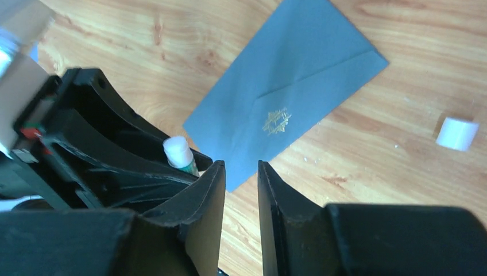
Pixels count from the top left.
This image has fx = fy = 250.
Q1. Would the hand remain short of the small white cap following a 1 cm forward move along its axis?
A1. yes

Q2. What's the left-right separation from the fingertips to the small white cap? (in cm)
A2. right by 16.3 cm

